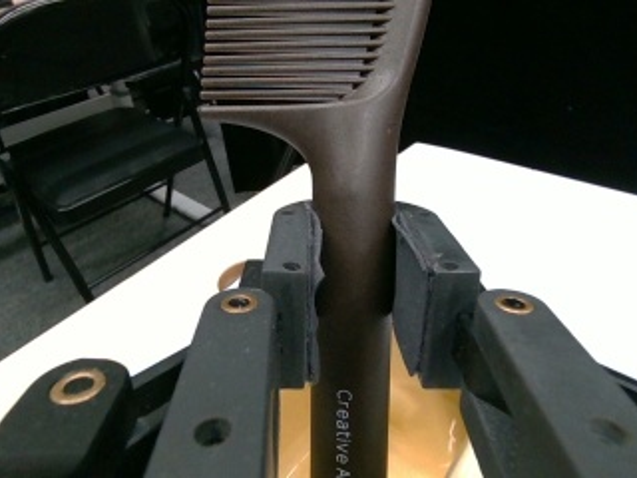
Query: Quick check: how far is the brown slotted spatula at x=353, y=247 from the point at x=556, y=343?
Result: 46 millimetres
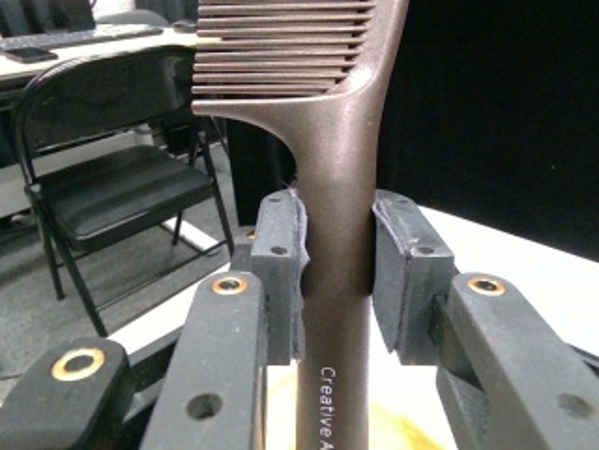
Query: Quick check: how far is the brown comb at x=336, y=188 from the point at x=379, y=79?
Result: 27 millimetres
